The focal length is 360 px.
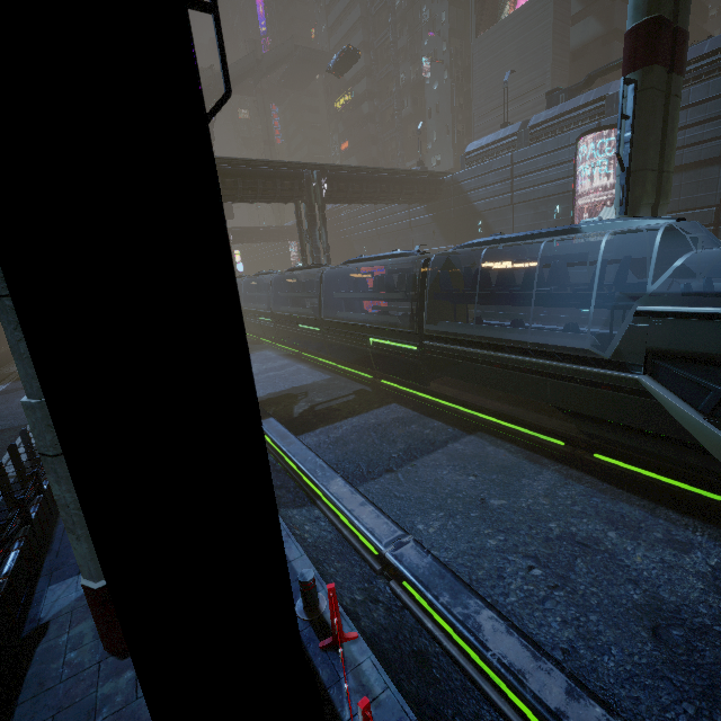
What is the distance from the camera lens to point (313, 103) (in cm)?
7456

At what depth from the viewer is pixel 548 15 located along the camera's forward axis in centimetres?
3275

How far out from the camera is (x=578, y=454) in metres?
10.1

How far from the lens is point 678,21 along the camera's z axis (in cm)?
986

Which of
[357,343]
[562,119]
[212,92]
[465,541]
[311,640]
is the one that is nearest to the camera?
[311,640]

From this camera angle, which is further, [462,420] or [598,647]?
[462,420]

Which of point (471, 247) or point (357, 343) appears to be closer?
point (471, 247)

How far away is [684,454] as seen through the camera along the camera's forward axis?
764 cm

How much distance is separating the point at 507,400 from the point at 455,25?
52.2 meters

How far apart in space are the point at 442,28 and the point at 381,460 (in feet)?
181

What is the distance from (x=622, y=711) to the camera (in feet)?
15.1

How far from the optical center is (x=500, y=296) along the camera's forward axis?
1037 cm

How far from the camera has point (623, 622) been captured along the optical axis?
5672 millimetres

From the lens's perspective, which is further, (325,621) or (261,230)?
(261,230)

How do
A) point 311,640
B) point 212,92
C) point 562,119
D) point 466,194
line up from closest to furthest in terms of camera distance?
1. point 311,640
2. point 562,119
3. point 466,194
4. point 212,92

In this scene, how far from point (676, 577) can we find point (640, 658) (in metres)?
1.99

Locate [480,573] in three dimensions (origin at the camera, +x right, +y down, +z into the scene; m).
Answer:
(2.26, 4.03, 6.80)

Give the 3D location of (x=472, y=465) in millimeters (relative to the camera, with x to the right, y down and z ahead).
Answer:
(3219, 3025, 10352)

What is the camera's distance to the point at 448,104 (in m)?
45.3

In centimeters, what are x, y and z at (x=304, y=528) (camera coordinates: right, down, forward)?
(-123, 371, 795)

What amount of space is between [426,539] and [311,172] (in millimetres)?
27382

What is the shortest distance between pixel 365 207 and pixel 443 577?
4356 cm

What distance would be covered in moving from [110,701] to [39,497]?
5.07 meters
